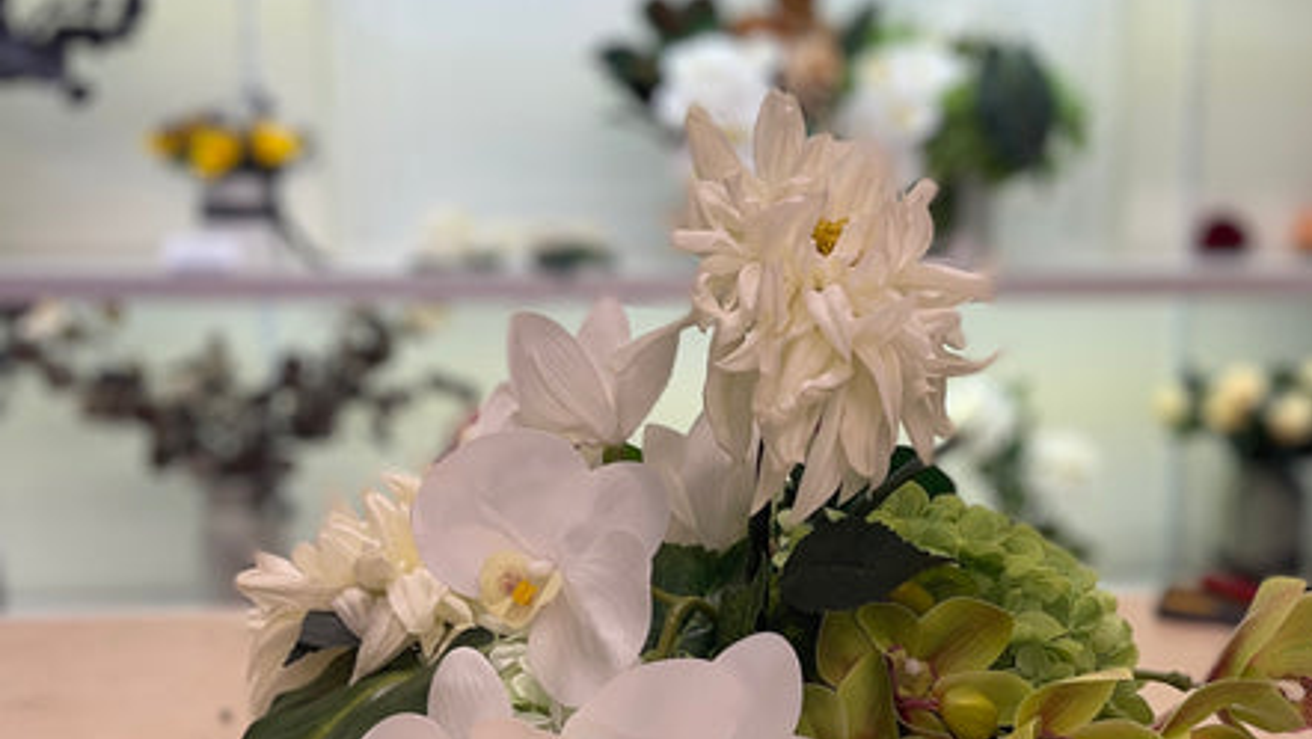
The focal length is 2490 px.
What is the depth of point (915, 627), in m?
0.89
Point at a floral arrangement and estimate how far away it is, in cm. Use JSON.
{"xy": [716, 692], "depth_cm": 82.1}
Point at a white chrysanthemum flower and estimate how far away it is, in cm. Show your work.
Position in the image: (817, 307)
Endpoints: (770, 96), (862, 488)
Span in pixels = √((862 - 770)² + (488 - 96)²) = 403 px
Actual span ≈ 13.5 cm
Distance from the camera = focal length × actual span / span in pixels = 2490 × 13.5 / 403 = 83.4 cm
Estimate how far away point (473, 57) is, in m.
3.12
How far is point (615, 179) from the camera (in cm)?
316.7
